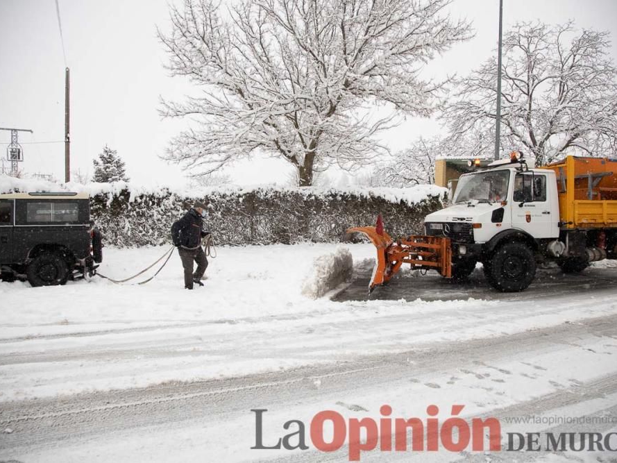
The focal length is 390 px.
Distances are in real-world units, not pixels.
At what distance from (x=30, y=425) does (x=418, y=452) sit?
117 inches

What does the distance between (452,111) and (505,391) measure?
22.4 m

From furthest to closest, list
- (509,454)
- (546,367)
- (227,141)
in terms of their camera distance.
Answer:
1. (227,141)
2. (546,367)
3. (509,454)

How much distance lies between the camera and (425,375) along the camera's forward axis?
400 cm

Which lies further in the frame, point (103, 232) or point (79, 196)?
point (103, 232)

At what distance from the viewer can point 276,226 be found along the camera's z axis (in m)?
13.4

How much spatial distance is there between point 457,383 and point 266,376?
74.5 inches

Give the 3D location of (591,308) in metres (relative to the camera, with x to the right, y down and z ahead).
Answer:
(5.02, 1.37, 6.90)

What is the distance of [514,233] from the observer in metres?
8.12

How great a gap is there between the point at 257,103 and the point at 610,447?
13304 mm

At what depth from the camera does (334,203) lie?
13.9m

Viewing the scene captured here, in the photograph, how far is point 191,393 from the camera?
11.7ft

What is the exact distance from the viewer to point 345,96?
14.4 meters

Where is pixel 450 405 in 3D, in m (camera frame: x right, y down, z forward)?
(1.23, 1.51, 3.36)

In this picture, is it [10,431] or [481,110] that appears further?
[481,110]

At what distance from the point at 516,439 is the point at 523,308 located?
180 inches

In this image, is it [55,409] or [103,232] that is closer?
[55,409]

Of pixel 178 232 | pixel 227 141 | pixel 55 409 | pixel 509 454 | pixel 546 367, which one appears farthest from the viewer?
pixel 227 141

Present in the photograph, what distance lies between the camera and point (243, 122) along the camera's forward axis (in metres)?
13.8

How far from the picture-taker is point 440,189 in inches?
606

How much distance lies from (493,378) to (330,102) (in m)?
12.3

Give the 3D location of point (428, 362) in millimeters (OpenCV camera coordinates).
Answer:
(1350, 1476, 4354)

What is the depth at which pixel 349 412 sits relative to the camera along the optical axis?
3.25m
